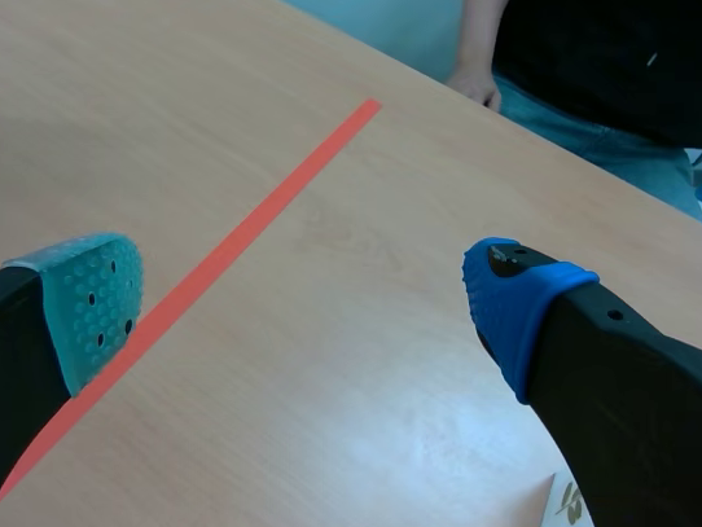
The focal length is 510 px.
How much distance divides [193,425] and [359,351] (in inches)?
5.10

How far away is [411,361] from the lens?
39.7cm

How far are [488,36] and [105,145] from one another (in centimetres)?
55.0

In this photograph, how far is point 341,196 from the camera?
0.477 m

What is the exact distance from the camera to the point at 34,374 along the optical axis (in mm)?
93

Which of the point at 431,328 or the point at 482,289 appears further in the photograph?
the point at 431,328

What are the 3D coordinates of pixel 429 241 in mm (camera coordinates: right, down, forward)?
(72, -21, 469)

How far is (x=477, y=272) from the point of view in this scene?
0.121 m

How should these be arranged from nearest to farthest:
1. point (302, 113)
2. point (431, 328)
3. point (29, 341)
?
point (29, 341), point (431, 328), point (302, 113)

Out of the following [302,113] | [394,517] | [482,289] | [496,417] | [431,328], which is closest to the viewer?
[482,289]

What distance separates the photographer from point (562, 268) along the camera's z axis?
0.099 metres

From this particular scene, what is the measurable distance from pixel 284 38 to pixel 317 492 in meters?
0.502

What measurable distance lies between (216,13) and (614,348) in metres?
0.644

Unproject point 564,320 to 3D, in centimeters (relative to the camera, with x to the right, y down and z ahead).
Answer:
(3.9, 1.0, 9.2)

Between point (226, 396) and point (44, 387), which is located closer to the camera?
point (44, 387)

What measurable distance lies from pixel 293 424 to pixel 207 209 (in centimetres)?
19.8

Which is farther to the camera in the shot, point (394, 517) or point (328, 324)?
point (328, 324)

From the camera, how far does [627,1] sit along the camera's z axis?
2.273ft

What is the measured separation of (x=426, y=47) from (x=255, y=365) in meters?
0.902

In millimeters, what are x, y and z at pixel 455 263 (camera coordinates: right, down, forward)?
(94, 0, 460)

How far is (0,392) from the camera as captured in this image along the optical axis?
0.277ft

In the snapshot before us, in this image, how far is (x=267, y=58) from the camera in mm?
570

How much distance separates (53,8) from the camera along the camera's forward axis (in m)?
0.547
